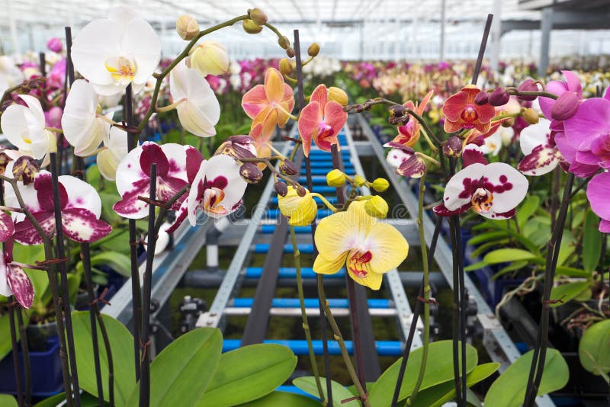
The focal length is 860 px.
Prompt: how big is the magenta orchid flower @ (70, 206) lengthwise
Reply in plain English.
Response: 10.8 centimeters, roughly.

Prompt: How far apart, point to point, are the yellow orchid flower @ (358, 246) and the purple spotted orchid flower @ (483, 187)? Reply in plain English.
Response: It comes to 14.4 centimeters.

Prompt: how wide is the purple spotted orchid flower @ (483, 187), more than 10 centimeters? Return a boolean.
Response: False

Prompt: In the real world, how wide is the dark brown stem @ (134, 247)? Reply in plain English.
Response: About 0.7 centimeters, judging by the image.

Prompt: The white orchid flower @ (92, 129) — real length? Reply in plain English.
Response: Around 10.2 centimeters long.

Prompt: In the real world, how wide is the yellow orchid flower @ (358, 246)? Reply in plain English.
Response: Approximately 9.2 centimeters.

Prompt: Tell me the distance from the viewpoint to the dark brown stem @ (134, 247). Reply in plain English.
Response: Around 89.9 centimeters.

